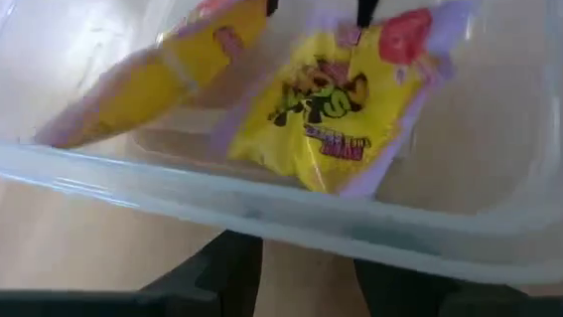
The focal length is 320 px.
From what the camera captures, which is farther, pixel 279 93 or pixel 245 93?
pixel 245 93

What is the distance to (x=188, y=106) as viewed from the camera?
6.01 inches

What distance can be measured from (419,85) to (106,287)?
144 mm

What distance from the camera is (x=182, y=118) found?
0.497 feet

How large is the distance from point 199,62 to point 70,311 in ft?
0.313

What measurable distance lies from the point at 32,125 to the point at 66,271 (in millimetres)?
88

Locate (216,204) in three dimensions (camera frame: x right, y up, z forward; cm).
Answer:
(-2.7, -1.9, 13.2)

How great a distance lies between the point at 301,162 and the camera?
97 mm

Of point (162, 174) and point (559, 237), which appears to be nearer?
point (559, 237)

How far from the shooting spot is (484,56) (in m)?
0.129

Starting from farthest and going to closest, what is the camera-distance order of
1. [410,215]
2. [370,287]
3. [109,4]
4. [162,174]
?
[109,4] → [162,174] → [410,215] → [370,287]

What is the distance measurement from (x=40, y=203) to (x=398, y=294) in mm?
171

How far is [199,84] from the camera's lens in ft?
0.389

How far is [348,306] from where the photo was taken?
0.364ft

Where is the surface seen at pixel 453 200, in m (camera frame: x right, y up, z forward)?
(0.061, -0.015, 0.114)

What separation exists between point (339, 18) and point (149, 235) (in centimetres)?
12.8

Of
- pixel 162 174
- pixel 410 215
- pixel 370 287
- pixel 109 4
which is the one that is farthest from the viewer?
pixel 109 4

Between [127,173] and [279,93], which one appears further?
[127,173]

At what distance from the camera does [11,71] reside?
0.195 meters

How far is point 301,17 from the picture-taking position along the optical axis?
154 mm

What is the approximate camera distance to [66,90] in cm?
17.8

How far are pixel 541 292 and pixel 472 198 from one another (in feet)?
0.112

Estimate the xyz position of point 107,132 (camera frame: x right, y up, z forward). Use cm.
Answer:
(-5.9, 0.9, 10.8)
